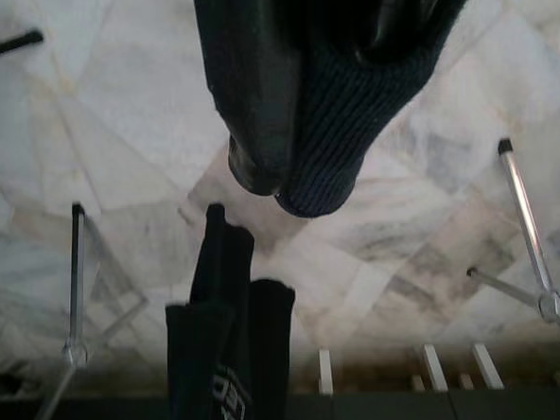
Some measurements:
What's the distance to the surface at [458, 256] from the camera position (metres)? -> Roughly 1.092m
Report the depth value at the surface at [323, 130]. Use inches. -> Roughly 2.7in
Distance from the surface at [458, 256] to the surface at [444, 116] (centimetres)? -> Roughly 45.8cm
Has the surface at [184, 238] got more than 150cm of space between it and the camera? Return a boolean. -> False
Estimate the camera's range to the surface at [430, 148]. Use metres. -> Roughly 0.875m
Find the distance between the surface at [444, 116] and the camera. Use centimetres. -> Roughly 82.9cm
